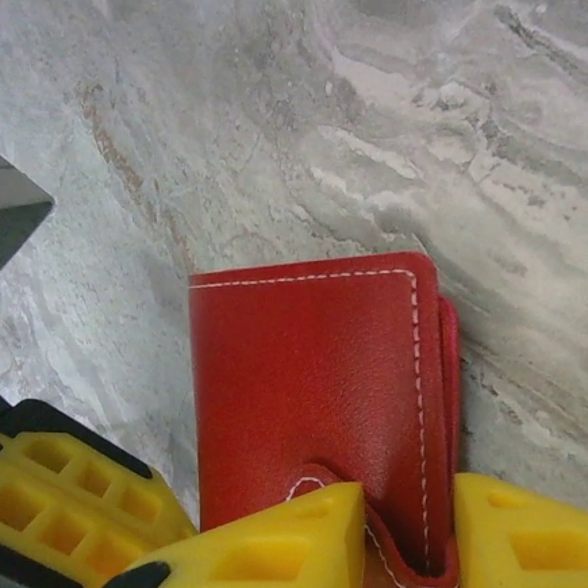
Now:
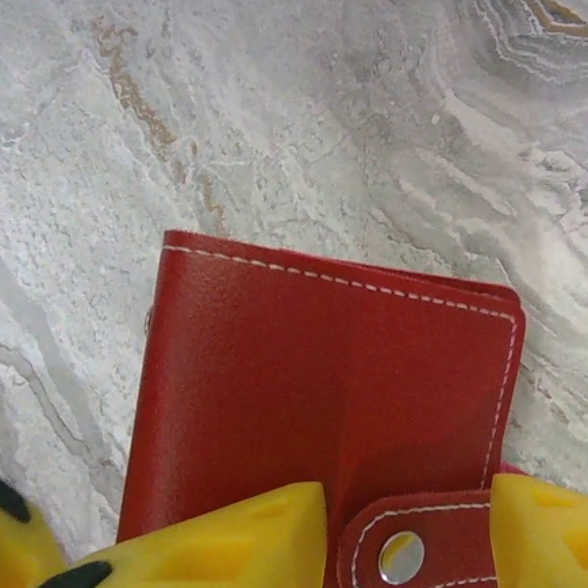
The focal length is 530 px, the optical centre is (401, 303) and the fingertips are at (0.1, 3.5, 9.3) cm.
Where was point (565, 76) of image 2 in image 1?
out of view
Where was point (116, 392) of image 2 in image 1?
[150, 433]
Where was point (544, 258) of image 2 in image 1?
[459, 222]
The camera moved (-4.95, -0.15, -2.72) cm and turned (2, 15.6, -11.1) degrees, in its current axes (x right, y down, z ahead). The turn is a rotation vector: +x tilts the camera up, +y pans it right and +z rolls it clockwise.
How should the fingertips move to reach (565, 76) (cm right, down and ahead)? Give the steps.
In image 1: out of view, so can't triangulate
Depth by eye ≈ 13.1 cm
Right of the camera = (x − centre x) × depth ÷ focal length = (565 − 401) × 13.1 ÷ 530 = 4.1 cm
Down from the camera = (y − centre y) × depth ÷ focal length = (76 − 303) × 13.1 ÷ 530 = -5.6 cm
Offset = (right, down, depth) − fingertips = (4.1, -5.6, 13.1) − (0.1, 3.5, 9.3) = (4.0, -9.1, 3.8) cm
Between the fingers? no
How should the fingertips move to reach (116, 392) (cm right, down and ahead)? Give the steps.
In image 1: (150, 433)
Lens distortion: small
With the camera's turn undone = (150, 433) rotated by (-2, -15.6, 11.1) degrees = (-91, 404)
Parallax in x = -91 − 116 = -207 px
Pixels from centre = -91 − 401 = -492 px
Depth = (focal length × move right − pixels from centre × move ahead) ÷ parallax = (530 × (-4.95) − (-492) × (-2.72)) ÷ (-207) = (-2623.5 − 1338.24) ÷ (-207) = -3961.74 ÷ (-207) = 19.1 cm
Right of the camera ≈ -10.4 cm
Down from the camera ≈ 3.3 cm
Offset = (right, down, depth) − fingertips = (-10.4, 3.3, 19.1) − (0.1, 3.5, 9.3) = (-10.5, -0.2, 9.8) cm
Between the fingers? no
